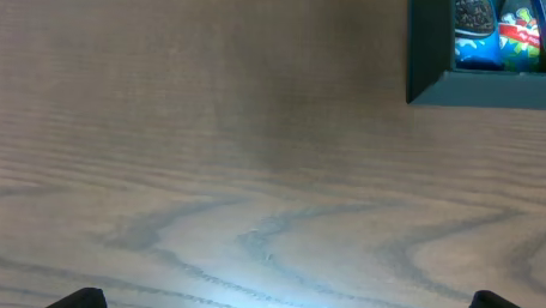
depth reading for point [116, 143]: 31.9 centimeters
camera depth of point [175, 156]: 31.6 centimeters
point [365, 260] range from camera: 29.8 centimeters
point [198, 254] z distance from camera: 30.5 centimeters
point [291, 151] to point [283, 223] dist: 5.7 centimeters
point [283, 223] depth estimate: 30.5 centimeters
lens-to-point [328, 110] distance: 31.4 centimeters
sensor-to-point [291, 151] distance: 31.2 centimeters
